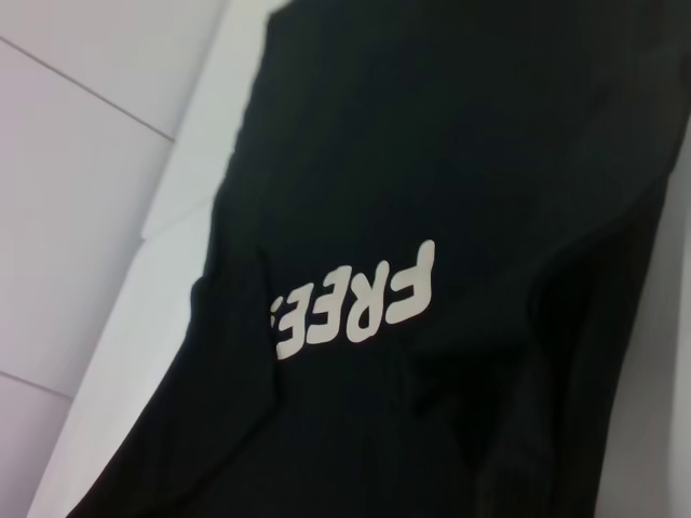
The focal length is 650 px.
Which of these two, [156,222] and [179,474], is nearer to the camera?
[179,474]

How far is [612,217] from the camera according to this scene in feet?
0.909

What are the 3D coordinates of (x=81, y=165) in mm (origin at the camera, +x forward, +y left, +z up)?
(934, 383, 134)

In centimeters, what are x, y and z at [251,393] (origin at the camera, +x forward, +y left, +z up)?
(46.6, 7.2, -9.5)

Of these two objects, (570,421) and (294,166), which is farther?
(294,166)

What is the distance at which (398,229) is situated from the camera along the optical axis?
0.416 metres

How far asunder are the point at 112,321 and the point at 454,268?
0.640 metres

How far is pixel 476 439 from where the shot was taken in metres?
0.285

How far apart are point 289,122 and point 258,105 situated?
132 millimetres

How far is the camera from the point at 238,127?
826 mm

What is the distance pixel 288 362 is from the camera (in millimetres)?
447

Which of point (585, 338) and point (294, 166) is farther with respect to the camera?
point (294, 166)

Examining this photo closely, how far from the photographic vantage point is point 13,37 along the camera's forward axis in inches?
35.27

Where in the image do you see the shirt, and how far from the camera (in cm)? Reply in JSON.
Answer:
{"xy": [432, 140], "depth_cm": 43.4}

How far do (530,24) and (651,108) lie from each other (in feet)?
0.450

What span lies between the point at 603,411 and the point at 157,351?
20.66 inches

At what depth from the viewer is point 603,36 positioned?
34.6 cm

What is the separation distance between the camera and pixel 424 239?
1.275ft
